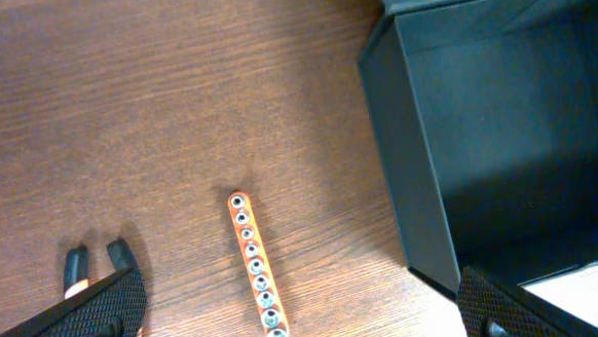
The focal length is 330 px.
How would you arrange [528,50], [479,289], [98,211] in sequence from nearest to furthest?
[479,289] < [98,211] < [528,50]

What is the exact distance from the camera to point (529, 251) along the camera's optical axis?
24.6 centimetres

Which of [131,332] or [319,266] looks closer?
[131,332]

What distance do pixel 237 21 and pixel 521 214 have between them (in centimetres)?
29.2

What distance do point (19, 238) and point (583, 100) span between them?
486 millimetres

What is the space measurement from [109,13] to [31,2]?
0.062 m

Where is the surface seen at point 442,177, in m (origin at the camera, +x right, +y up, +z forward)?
(0.121, -0.007, 0.279)

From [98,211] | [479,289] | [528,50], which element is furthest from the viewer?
[528,50]

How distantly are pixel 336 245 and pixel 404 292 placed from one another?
0.069 metres

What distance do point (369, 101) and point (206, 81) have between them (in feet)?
0.447

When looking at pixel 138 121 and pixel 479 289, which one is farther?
pixel 138 121

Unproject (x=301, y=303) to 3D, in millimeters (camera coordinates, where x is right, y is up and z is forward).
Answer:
(2, -110, 271)

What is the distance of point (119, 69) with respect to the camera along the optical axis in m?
0.272

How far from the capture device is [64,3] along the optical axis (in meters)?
0.272

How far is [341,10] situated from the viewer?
11.14 inches

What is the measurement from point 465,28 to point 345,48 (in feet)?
0.309

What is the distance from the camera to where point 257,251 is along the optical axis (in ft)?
0.829

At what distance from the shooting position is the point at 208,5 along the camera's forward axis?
0.911ft

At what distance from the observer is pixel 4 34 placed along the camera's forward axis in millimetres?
269

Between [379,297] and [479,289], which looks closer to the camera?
[479,289]

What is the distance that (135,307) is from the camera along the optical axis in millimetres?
91

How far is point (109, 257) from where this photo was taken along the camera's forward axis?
10.43 inches

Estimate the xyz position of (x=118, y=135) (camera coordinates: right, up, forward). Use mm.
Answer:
(-145, 27, 270)
